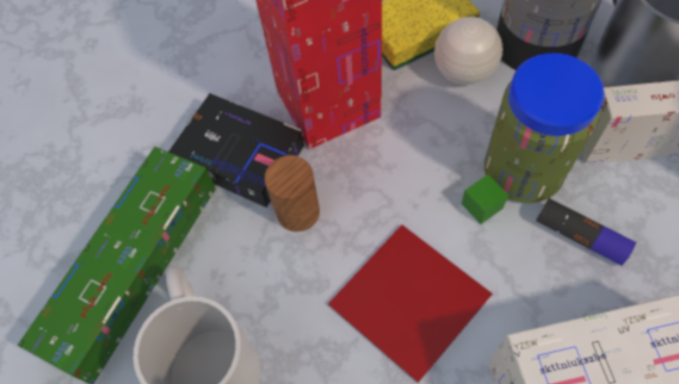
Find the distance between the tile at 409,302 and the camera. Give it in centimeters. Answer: about 48.1 centimeters
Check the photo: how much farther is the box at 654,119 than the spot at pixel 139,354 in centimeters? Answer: about 7.9 centimeters
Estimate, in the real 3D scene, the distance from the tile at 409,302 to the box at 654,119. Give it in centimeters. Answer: about 22.5 centimeters
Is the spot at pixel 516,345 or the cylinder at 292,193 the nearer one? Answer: the spot at pixel 516,345
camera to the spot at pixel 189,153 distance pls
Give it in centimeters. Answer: about 52.5 centimeters
